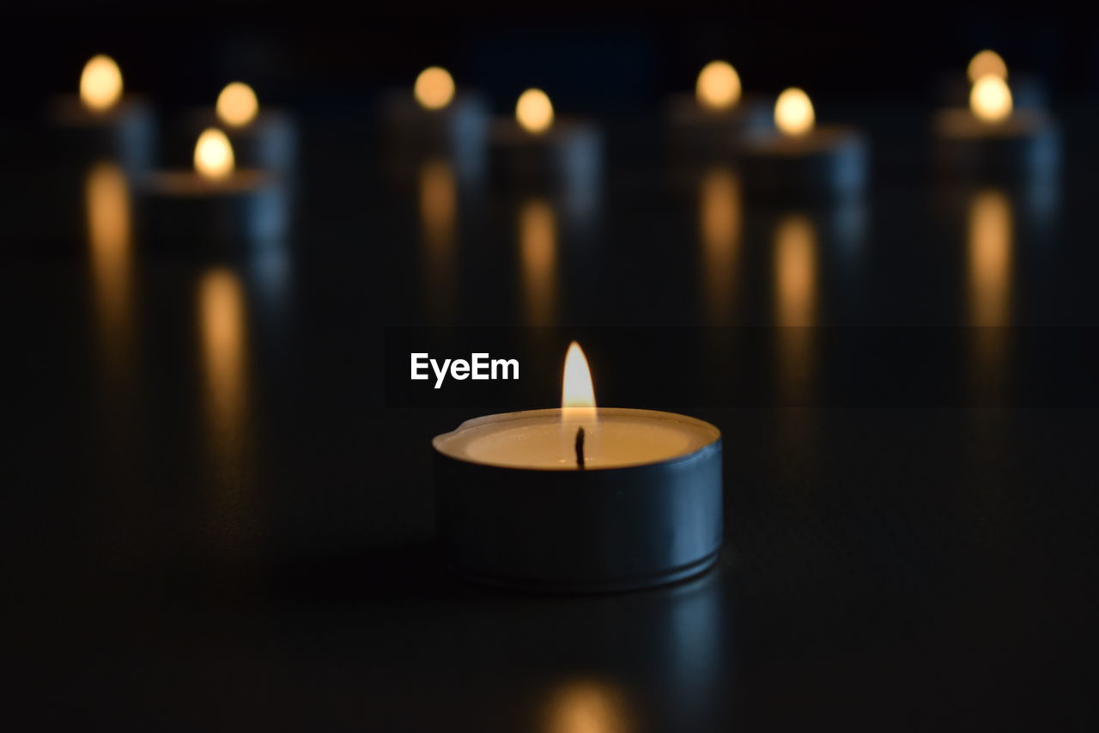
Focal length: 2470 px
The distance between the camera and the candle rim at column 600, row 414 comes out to 36.2 cm.
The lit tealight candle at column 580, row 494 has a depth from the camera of 33.2 cm.
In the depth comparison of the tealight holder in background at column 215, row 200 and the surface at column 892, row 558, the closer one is the surface at column 892, row 558.
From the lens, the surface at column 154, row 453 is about 39.9 cm away.
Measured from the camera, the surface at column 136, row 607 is 33.9 cm away.
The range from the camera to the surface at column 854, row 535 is 35.5 cm.
